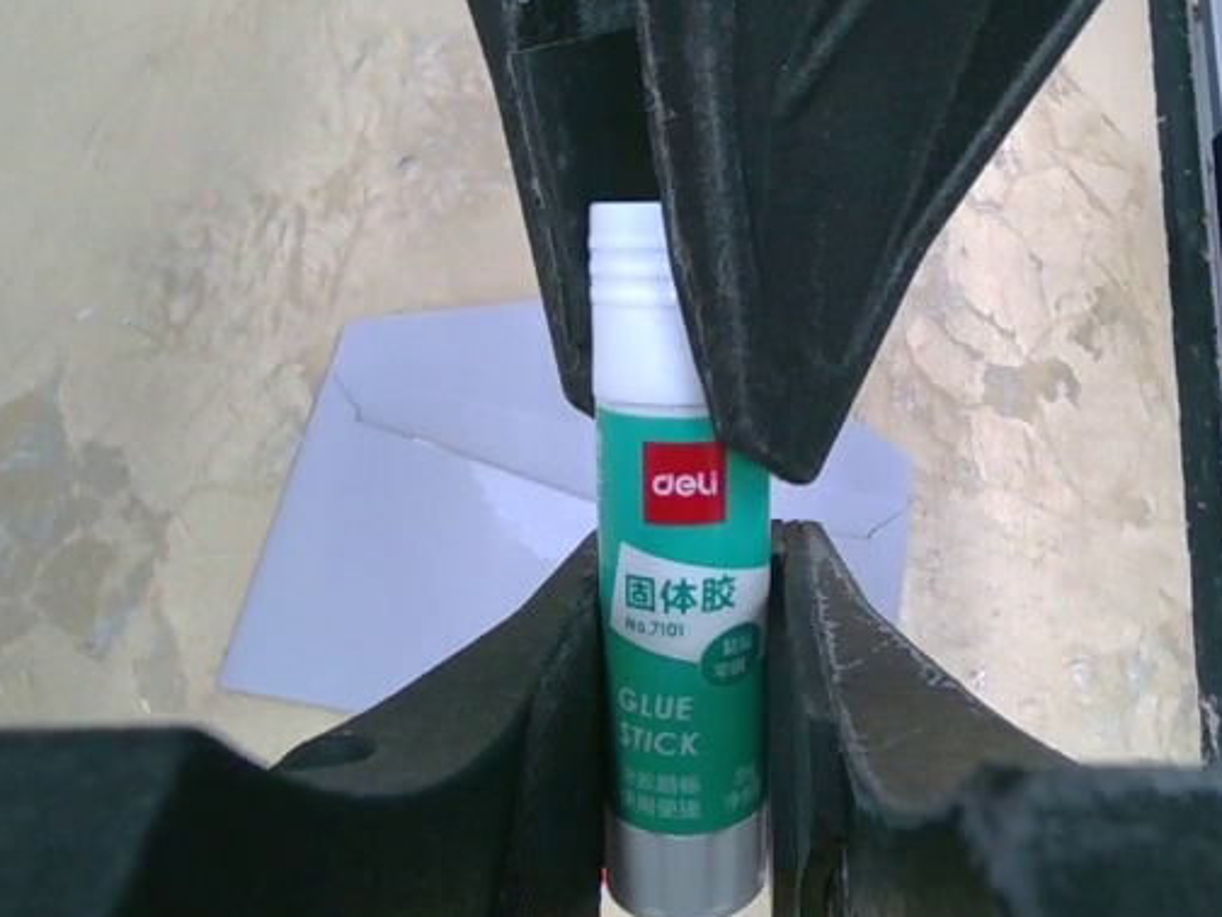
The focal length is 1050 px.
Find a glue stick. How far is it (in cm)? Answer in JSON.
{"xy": [684, 491], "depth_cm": 10.9}
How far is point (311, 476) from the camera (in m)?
0.350
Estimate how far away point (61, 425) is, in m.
0.335
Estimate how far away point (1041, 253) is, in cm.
48.3
